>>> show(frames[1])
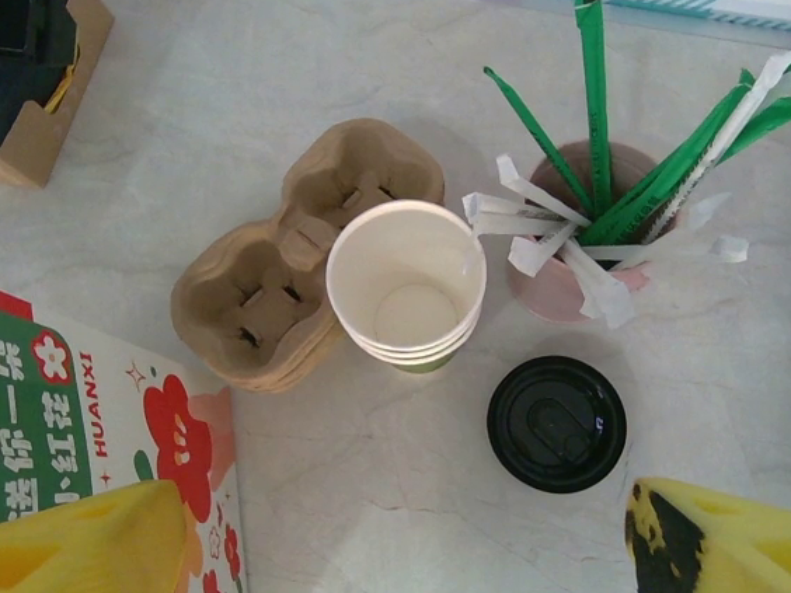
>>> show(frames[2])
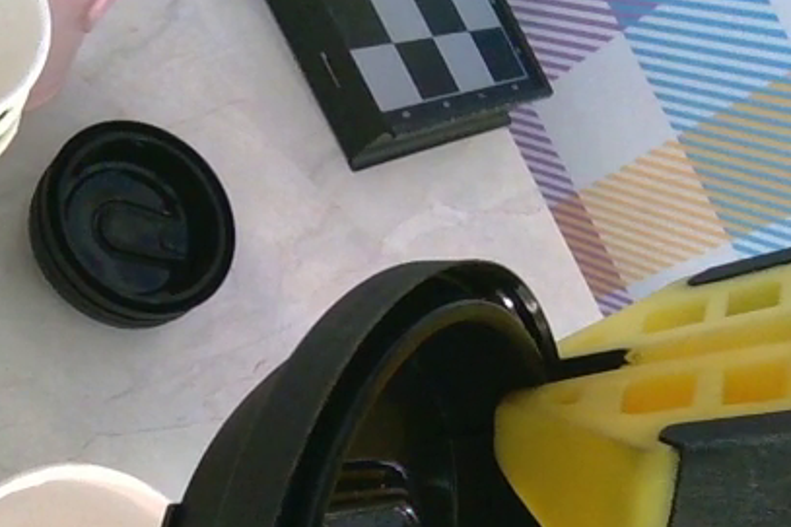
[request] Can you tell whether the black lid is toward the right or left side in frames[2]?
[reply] left
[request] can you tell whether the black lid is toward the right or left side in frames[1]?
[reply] right
